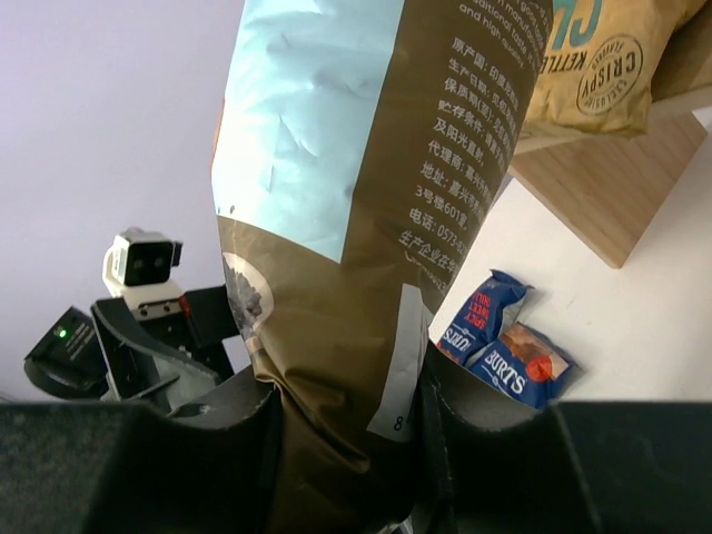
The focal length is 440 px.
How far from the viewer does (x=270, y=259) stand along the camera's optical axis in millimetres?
96

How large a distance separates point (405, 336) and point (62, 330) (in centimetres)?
36.8

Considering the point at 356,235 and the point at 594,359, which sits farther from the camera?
the point at 594,359

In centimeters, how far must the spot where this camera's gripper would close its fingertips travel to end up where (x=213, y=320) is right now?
26.5

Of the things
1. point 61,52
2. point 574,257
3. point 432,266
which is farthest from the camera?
point 61,52

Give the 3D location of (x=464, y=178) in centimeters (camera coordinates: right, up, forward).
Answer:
(2.5, 2.2, 10.5)

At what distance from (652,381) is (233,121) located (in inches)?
16.91

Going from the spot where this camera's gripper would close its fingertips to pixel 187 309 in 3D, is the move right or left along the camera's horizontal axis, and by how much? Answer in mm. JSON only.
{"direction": "left", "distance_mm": 145}

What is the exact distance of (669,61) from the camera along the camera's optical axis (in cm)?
26.3

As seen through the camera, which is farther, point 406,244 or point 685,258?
point 685,258

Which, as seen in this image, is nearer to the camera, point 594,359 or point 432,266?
point 432,266

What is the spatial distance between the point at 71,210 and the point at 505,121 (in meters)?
0.811

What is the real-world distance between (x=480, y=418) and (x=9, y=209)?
875 mm

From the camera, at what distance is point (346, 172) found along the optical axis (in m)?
0.094

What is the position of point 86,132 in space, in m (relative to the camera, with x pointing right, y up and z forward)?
(-0.454, 0.230, 0.713)

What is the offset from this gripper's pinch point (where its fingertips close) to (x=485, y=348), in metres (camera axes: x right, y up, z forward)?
(0.166, -0.081, 0.420)

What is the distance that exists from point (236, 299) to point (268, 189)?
2.7 cm

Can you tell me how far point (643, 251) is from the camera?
1.595 ft

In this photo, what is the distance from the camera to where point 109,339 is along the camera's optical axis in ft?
0.989

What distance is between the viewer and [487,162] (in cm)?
10.9

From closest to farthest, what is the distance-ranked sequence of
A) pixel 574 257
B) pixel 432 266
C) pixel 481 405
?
pixel 481 405, pixel 432 266, pixel 574 257

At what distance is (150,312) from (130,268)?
0.133 feet

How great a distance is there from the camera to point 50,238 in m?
0.727

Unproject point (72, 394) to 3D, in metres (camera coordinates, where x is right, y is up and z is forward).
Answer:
(-0.238, -0.101, 0.356)

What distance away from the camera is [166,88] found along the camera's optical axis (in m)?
0.731

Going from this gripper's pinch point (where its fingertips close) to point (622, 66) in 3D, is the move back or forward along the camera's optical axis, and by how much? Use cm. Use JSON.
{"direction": "forward", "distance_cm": 9.7}

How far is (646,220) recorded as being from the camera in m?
0.501
